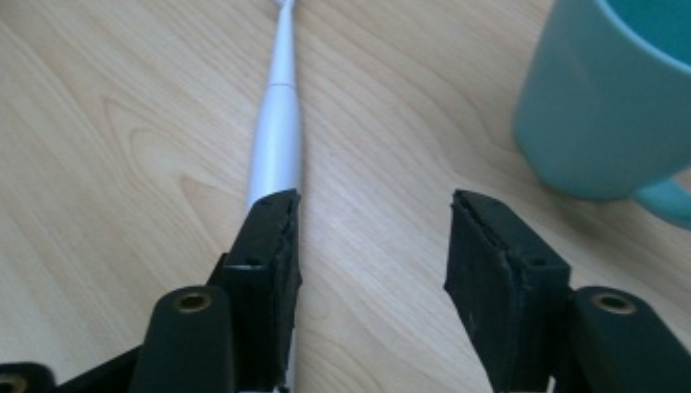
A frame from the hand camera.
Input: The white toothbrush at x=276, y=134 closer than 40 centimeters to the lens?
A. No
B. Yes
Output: B
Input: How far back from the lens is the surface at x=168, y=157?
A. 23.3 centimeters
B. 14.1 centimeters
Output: A
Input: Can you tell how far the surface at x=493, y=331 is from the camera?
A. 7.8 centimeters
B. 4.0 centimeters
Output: A
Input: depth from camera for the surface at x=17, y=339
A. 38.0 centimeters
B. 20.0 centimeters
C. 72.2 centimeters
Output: B
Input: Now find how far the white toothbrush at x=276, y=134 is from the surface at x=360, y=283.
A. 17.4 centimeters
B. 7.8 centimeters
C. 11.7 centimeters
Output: B
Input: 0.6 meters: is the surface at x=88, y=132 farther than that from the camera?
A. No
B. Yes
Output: A
